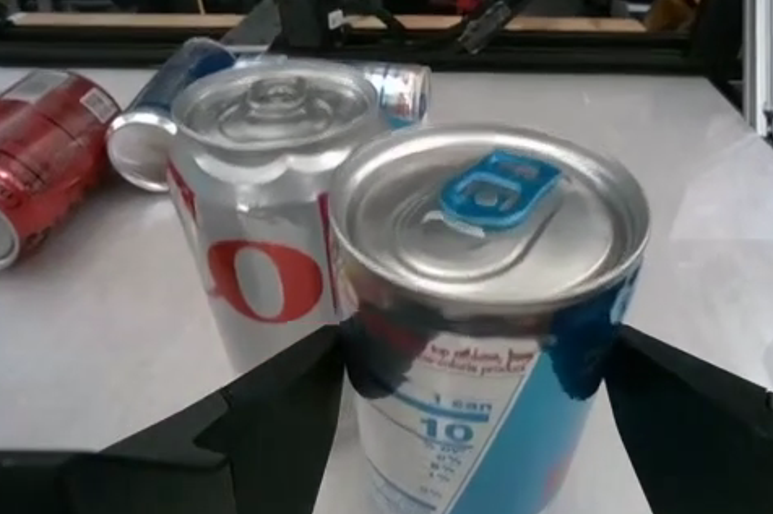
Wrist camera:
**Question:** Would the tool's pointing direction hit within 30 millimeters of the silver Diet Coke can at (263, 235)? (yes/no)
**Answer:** No

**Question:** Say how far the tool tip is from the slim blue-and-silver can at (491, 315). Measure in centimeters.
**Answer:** 3.6 centimeters

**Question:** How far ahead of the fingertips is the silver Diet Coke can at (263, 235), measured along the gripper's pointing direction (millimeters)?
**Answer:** 31 millimeters

